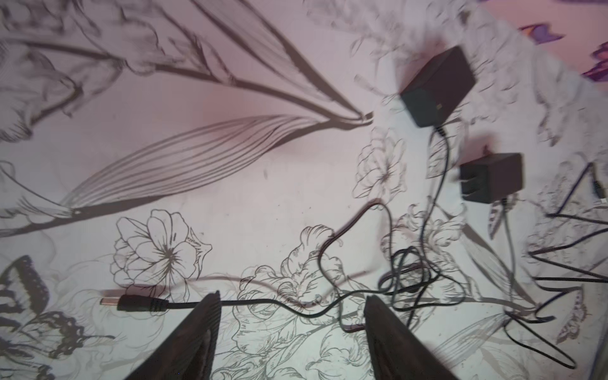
Query: To help someone find the thin black lead seen at 263,301, should I tell them to look left of the barrel plug seen at 131,302 in the image?
1: no
2: yes
Result: 1
Query: Assuming x increases rightward, does the barrel plug seen at 131,302 have a larger x-coordinate than the image's centre pixel?
1: yes
2: no
Result: 2
